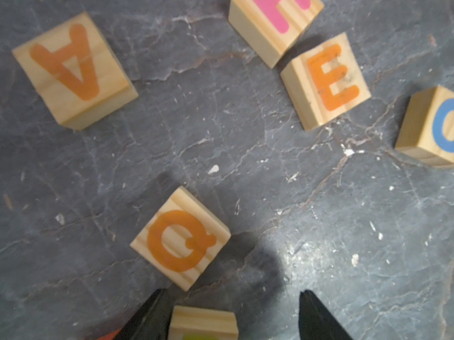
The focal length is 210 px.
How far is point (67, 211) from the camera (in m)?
0.093
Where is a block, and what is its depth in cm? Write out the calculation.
Location: (74, 70)
Edges: (39, 95), (111, 51)
Size in pixels = √((111 − 39)² + (95 − 51)²) = 84 px
Physical size ≈ 3.1 cm
Distance from the camera = focal length × physical size ÷ size in pixels = 210 × 3.1 ÷ 84 = 7.8 cm
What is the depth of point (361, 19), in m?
0.109
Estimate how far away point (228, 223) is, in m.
0.103
